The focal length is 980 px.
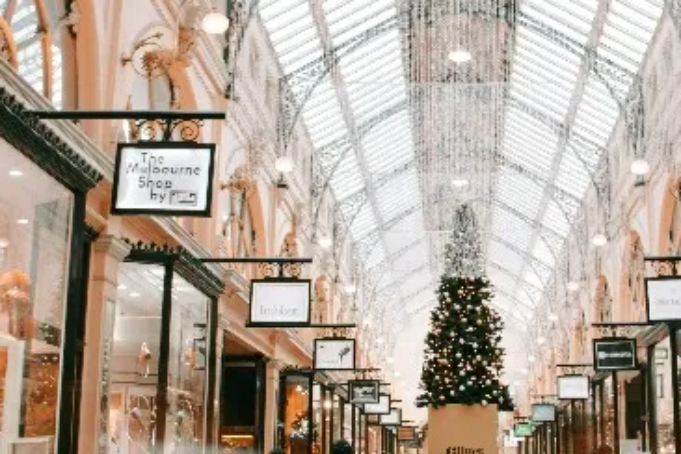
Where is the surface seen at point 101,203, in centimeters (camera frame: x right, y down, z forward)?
(-218, -20, 939)

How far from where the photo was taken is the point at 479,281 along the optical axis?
50.7ft

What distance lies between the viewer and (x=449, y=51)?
20.4 m

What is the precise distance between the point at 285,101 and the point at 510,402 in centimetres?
697

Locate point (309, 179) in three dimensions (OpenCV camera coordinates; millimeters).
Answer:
(-657, -1052, 22367)

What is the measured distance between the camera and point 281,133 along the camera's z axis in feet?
59.2

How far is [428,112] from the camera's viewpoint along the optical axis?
2491 centimetres

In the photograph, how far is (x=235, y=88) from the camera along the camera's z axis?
14284mm

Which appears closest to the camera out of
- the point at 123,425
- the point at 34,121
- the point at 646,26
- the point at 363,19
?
the point at 34,121

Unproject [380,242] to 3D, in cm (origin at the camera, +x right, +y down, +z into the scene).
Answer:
(152, 60, 3668)

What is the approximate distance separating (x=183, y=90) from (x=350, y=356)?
305 inches

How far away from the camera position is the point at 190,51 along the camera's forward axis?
11813 mm

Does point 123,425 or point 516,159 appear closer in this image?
point 123,425

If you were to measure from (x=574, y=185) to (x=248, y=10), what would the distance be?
14.4 metres

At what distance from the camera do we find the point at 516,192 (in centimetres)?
3070

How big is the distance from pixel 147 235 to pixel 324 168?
12.7 m

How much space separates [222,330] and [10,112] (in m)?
8.32

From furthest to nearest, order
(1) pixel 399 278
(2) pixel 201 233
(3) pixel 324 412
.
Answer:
(1) pixel 399 278
(3) pixel 324 412
(2) pixel 201 233

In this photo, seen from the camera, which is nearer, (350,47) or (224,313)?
(224,313)

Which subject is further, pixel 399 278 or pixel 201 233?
pixel 399 278

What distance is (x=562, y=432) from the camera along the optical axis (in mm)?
27139

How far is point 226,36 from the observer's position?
14.2 metres

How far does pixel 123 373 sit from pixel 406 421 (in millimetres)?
38868
